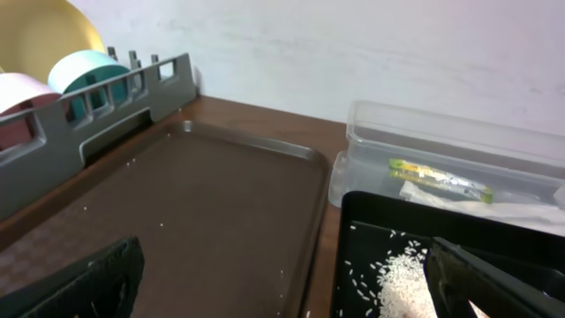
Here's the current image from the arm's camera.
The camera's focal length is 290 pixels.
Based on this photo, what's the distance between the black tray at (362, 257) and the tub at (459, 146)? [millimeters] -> Approximately 330 millimeters.
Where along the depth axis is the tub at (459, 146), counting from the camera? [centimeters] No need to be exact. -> 51 centimeters or so.
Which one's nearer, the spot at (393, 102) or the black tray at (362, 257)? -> The black tray at (362, 257), I think.
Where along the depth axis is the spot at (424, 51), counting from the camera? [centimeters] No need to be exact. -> It's 49 centimeters away.
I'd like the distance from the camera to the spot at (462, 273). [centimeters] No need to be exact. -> Roughly 8 centimeters from the viewpoint.
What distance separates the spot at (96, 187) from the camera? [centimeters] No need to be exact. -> 36 centimeters, roughly.
